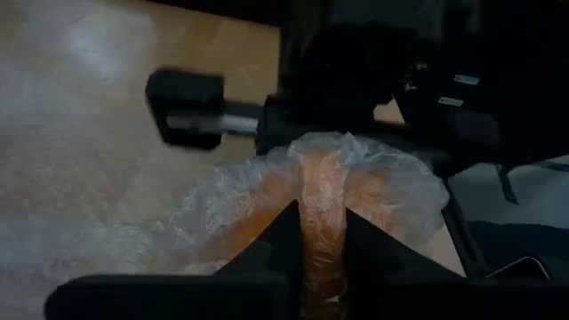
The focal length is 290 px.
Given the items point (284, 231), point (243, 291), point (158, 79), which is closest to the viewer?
point (243, 291)

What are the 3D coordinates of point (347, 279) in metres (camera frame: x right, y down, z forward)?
(0.017, 0.033, 0.080)

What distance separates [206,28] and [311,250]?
1.123 ft

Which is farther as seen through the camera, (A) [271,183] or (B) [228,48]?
(B) [228,48]

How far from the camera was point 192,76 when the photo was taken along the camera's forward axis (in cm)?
16.0

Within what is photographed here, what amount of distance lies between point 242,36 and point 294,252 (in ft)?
1.119

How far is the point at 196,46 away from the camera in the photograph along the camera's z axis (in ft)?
1.042

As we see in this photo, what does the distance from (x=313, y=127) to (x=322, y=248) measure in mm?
74

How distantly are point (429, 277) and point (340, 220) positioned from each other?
3.3cm

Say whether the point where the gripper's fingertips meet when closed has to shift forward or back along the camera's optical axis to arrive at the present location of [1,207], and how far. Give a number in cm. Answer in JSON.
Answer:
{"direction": "forward", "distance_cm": 5.4}

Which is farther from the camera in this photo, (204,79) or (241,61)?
(241,61)

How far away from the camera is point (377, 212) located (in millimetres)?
107

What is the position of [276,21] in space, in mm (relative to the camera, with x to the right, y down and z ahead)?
(-14, -181, 368)

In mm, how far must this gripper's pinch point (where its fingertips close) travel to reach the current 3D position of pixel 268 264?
51

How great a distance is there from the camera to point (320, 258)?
3.19 inches

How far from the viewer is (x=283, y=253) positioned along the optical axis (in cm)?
6.6

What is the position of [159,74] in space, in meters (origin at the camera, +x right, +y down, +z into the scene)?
(-0.069, -0.048, 0.156)

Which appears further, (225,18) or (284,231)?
(225,18)

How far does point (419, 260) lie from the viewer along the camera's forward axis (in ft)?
0.204

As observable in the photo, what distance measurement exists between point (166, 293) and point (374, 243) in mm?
51

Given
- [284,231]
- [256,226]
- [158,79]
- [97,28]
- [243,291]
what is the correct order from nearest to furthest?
[243,291] < [284,231] < [256,226] < [158,79] < [97,28]

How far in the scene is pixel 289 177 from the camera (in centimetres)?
10.4

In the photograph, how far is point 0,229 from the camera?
6.11 inches

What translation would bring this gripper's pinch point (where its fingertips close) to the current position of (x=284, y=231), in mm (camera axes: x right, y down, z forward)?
(-11, -1, -32)

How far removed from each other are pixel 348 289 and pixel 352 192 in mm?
38

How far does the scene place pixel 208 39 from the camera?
333 millimetres
